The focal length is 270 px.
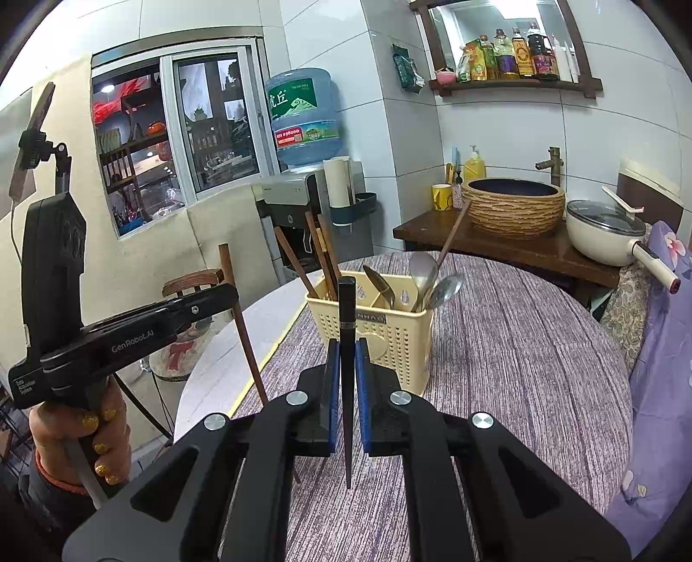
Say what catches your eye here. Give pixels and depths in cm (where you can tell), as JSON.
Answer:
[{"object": "black chopstick", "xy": [347, 346]}, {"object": "woven basin", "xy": [514, 207], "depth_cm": 62.8}, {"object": "lidded pan", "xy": [606, 233]}]

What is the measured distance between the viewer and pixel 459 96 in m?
0.903

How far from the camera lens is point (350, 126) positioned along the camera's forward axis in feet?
3.083

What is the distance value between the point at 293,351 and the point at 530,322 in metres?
0.435

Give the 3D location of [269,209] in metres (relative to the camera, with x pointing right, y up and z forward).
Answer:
(-0.331, 0.297, 1.084)

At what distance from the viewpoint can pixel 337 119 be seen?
36.01 inches

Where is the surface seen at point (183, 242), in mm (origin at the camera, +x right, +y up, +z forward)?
(-638, 144, 894)

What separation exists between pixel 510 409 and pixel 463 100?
118.6 cm

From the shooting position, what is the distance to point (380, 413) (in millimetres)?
71

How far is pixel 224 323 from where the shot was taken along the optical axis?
2.530 feet

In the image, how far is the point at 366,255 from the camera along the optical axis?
1.144 m

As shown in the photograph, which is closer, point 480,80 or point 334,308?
point 334,308

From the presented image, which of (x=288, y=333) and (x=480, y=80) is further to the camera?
(x=480, y=80)

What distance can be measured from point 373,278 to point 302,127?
76.7 cm

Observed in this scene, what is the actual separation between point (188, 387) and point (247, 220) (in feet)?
2.704

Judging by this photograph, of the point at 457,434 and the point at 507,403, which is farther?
the point at 507,403

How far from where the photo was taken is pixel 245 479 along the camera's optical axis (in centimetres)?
4.3

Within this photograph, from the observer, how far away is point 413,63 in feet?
2.515
